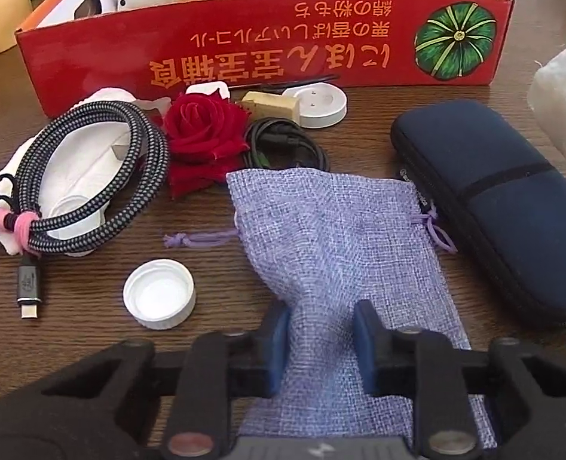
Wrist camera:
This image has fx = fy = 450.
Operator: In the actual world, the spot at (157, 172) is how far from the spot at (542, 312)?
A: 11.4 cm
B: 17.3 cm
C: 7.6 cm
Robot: B: 17.3 cm
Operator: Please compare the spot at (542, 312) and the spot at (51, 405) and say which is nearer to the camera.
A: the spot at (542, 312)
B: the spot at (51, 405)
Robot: B: the spot at (51, 405)
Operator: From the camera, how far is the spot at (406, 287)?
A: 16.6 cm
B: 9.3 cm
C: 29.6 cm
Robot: A: 16.6 cm
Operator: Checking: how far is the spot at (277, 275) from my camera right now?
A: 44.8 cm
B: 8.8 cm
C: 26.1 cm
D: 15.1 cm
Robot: D: 15.1 cm
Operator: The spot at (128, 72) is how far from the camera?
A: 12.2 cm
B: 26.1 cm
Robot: B: 26.1 cm
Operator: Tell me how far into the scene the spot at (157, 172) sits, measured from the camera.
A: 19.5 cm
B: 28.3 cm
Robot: A: 19.5 cm
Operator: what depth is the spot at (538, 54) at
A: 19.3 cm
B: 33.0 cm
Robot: B: 33.0 cm
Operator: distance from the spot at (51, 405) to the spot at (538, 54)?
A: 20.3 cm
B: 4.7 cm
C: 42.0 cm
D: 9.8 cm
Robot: C: 42.0 cm
